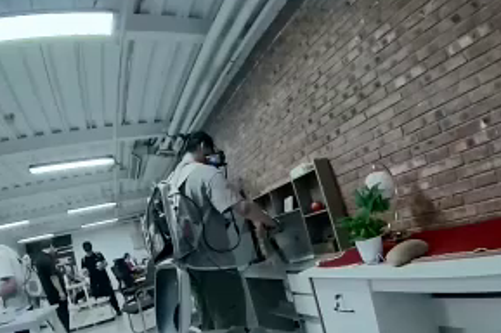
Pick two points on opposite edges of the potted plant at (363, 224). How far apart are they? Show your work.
Real size ≈ 26.5 cm
Opposite edges: (359, 253), (369, 186)
Size in the image = √((369 − 359)² + (253 − 186)²) = 68 px
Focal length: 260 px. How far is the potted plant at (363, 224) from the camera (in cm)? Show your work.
Distance = focal length × real size / size in the image = 260 × 26.5 / 68 = 101.3 cm
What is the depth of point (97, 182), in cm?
419.1
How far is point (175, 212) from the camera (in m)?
1.396
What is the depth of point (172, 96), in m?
3.265
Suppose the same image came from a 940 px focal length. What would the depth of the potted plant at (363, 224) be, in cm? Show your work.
Distance = focal length × real size / size in the image = 940 × 26.5 / 68 = 366.3 cm
